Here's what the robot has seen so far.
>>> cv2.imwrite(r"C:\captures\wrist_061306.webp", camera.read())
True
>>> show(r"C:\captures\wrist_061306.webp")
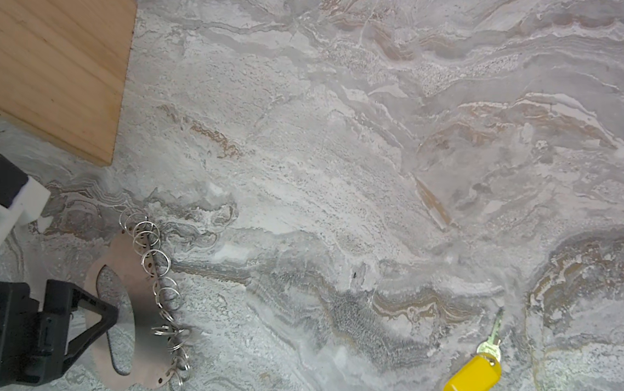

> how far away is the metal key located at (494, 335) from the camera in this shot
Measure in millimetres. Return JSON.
{"estimate_mm": 249}
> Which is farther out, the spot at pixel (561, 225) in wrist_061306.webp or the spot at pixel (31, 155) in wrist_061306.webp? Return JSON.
{"estimate": "spot at pixel (31, 155) in wrist_061306.webp"}
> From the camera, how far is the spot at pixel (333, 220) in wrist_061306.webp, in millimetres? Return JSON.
{"estimate_mm": 329}
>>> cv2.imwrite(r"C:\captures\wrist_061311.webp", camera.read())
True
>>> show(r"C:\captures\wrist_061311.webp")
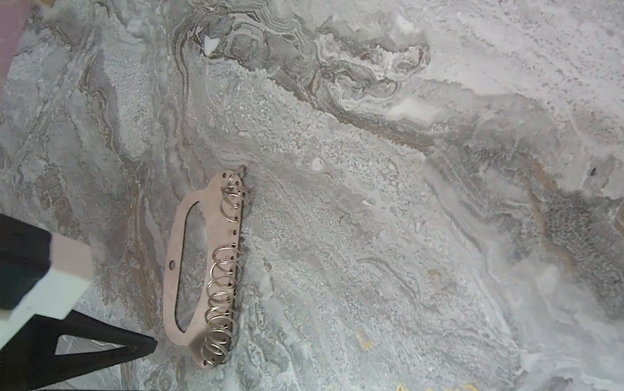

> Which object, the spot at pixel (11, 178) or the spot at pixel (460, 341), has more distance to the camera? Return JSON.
{"estimate": "spot at pixel (11, 178)"}
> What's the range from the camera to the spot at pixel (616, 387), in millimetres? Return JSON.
{"estimate_mm": 155}
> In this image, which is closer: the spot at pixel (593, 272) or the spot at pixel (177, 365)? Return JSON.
{"estimate": "spot at pixel (593, 272)"}
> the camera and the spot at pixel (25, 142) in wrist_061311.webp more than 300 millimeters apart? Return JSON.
{"estimate": true}
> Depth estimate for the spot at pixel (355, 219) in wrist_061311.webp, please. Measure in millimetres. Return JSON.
{"estimate_mm": 260}
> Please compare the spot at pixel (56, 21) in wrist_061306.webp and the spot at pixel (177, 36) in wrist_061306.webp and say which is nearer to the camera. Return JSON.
{"estimate": "spot at pixel (56, 21) in wrist_061306.webp"}
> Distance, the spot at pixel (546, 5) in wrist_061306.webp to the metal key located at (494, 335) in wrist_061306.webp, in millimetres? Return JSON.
{"estimate_mm": 284}
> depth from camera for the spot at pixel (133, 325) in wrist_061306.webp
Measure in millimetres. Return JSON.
{"estimate_mm": 367}
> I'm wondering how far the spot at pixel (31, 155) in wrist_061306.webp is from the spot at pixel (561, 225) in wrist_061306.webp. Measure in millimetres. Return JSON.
{"estimate_mm": 556}
